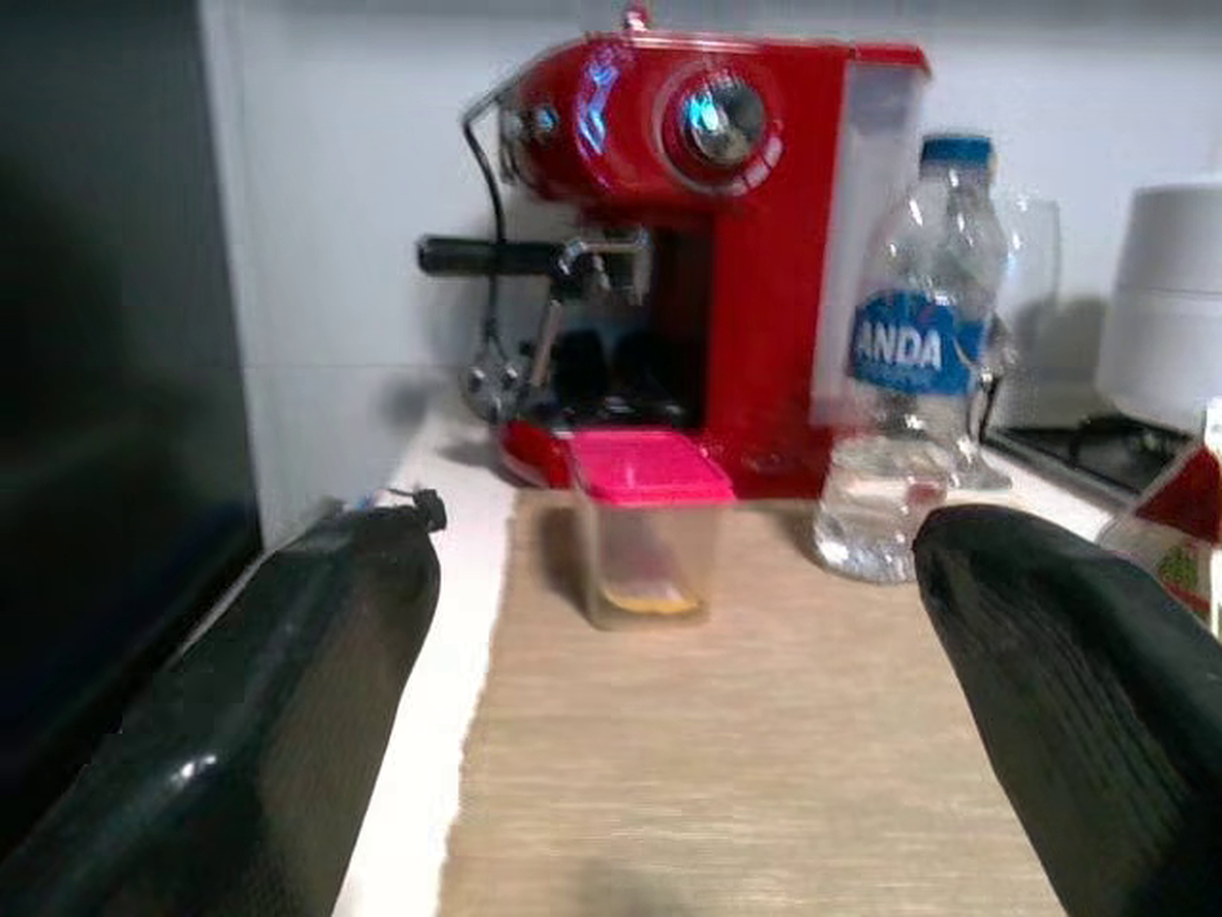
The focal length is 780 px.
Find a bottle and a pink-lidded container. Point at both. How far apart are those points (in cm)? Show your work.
Bottle: at (936, 262), depth ≈ 32.4 cm
Pink-lidded container: at (655, 495), depth ≈ 30.3 cm
Difference across the image ≈ 15.3 cm
Depth difference = 32.4 − 30.3 = 2.1 cm
Total distance = √(difference across the image² + depth difference²) = √(15.3² + 2.1²) = 15.4 cm
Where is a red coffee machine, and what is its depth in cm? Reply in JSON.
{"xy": [728, 167], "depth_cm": 41.2}
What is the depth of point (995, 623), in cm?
8.2
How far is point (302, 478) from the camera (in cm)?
64.6
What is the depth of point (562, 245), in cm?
45.1
